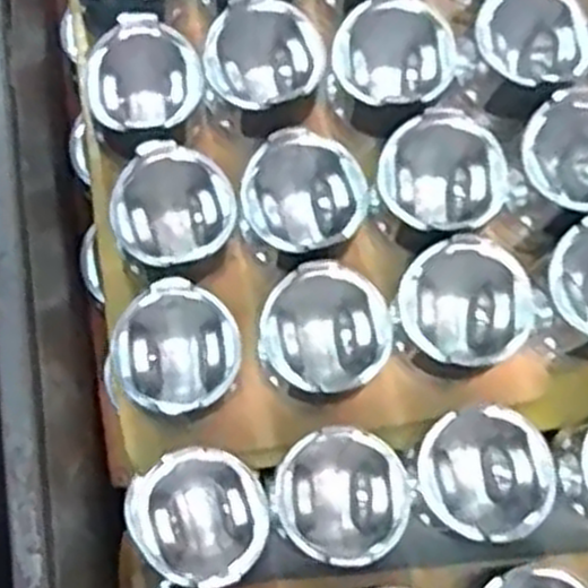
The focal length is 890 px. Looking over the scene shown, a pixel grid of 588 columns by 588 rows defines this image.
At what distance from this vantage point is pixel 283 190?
652 millimetres

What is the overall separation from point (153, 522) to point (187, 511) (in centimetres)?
5.2

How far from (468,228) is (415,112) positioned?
0.288 feet

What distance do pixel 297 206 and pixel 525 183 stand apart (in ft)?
0.51

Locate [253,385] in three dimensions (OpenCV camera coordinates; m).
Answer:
(-0.029, 0.064, 0.626)

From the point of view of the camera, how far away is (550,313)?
613mm

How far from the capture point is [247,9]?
2.030 feet

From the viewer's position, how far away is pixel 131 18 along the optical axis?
0.62 m

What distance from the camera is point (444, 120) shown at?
62.4cm

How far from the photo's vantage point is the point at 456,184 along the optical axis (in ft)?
2.12

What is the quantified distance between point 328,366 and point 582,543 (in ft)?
0.70

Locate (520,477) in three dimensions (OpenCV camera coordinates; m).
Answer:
(0.142, 0.117, 0.579)

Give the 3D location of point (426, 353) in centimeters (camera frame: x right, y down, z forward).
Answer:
(8.4, 3.9, 58.6)

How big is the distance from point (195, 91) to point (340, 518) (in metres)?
0.31

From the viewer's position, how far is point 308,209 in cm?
66.0

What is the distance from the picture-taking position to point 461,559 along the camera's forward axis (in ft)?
1.94

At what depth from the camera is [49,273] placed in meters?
0.64

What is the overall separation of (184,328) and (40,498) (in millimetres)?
201
